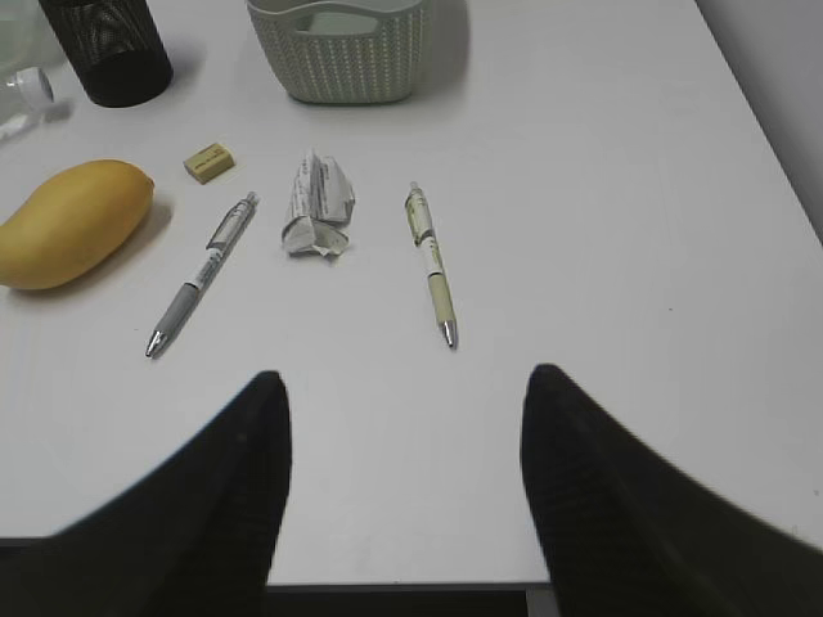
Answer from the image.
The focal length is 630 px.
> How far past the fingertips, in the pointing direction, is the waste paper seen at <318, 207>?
32.1 centimeters or so.
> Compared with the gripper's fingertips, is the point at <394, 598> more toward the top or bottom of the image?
The point at <394, 598> is nearer the bottom of the image than the gripper's fingertips.
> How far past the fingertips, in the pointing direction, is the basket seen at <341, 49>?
41.8 centimeters or so.
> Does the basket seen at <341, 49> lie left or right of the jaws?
Left, that's it.
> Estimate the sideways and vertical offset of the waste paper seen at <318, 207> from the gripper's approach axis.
It's 5.6 centimeters to the left and 5.9 centimeters down.
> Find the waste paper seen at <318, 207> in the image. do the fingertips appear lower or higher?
In the image, the fingertips appear lower than the waste paper seen at <318, 207>.
